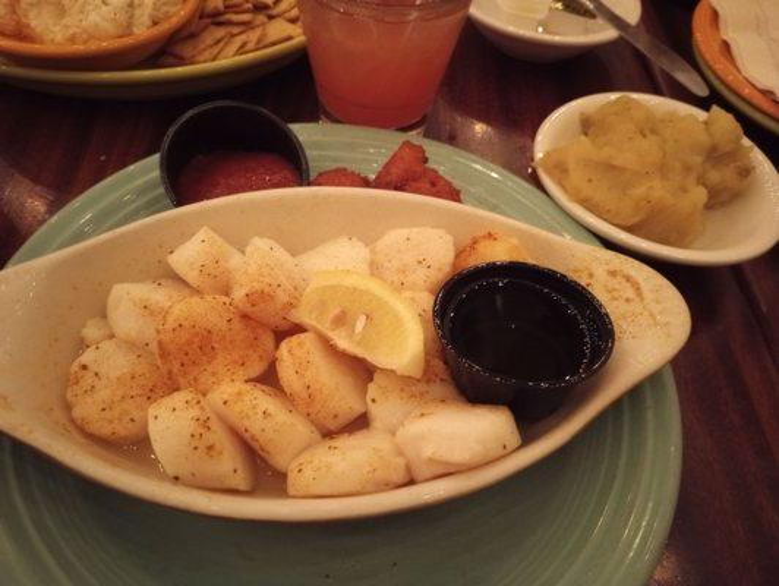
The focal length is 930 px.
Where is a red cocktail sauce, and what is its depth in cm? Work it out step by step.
Pixel: (233, 175)
Endpoints: (176, 183), (295, 169)
Span in pixels = √((295 − 176)² + (183 − 169)²) = 120 px
Actual span ≈ 5.3 cm
Distance = focal length × actual span ÷ span in pixels = 930 × 5.3 ÷ 120 = 41.1 cm
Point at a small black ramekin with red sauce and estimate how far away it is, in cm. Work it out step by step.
Pixel: (229, 153)
Endpoints: (160, 157), (302, 148)
Span in pixels = √((302 − 160)² + (157 − 148)²) = 142 px
Actual span ≈ 6.4 cm
Distance = focal length × actual span ÷ span in pixels = 930 × 6.4 ÷ 142 = 41.9 cm
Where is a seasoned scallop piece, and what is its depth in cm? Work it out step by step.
Pixel: (349, 466)
Endpoints: (287, 476), (403, 457)
Span in pixels = √((403 − 287)² + (476 − 457)²) = 118 px
Actual span ≈ 3.9 cm
Distance = focal length × actual span ÷ span in pixels = 930 × 3.9 ÷ 118 = 30.7 cm
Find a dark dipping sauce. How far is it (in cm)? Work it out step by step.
Pixel: (520, 336)
Endpoints: (434, 312), (608, 358)
Span in pixels = √((608 − 434)² + (358 − 312)²) = 180 px
Actual span ≈ 6.6 cm
Distance = focal length × actual span ÷ span in pixels = 930 × 6.6 ÷ 180 = 34.1 cm
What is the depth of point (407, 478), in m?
0.316
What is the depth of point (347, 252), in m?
0.366
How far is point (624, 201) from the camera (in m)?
0.442
